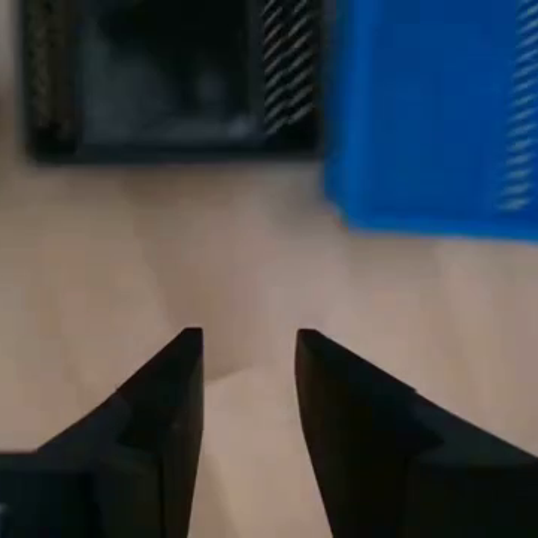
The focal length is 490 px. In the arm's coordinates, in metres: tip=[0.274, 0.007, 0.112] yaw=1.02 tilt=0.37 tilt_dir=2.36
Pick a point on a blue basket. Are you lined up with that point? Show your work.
Blue basket: at (481, 97)
Spot straight below the gripper: (203, 308)
Gap right in the picture ≈ 0.147 m
Gap up in the picture ≈ 0.109 m
Picture right, in the arm's axes = (cos(yaw), sin(yaw)) = (cos(1.02), sin(1.02)) = (0.523, 0.852)
Picture up, in the arm's axes = (-sin(yaw), cos(yaw)) = (-0.852, 0.523)
Move = gap right · picture right + gap up · picture up = 0.147 · (0.523, 0.852) + 0.109 · (-0.852, 0.523) = (-0.016, 0.182) m
New position = tip + move = (0.274, 0.007) + (-0.016, 0.182) = (0.258, 0.189) m
Distance to move = √((-0.016)² + 0.182²) = 0.183 m
Lined up (within 0.02 m)? 0.183 ≥ 0.02, so no
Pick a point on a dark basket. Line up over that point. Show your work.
Dark basket: at (166, 79)
Spot straight below the gripper: (203, 308)
Gap right in the picture ≈ -0.017 m
Gap up in the picture ≈ 0.108 m
Picture right, in the arm's axes = (cos(yaw), sin(yaw)) = (cos(1.02), sin(1.02)) = (0.523, 0.852)
Picture up, in the arm's axes = (-sin(yaw), cos(yaw)) = (-0.852, 0.523)
Move = gap right · picture right + gap up · picture up = -0.017 · (0.523, 0.852) + 0.108 · (-0.852, 0.523) = (-0.101, 0.042) m
New position = tip + move = (0.274, 0.007) + (-0.101, 0.042) = (0.173, 0.049) m
Distance to move = √((-0.101)² + 0.042²) = 0.109 m
Already lined up (within 0.02 m)? 0.109 ≥ 0.02, so no
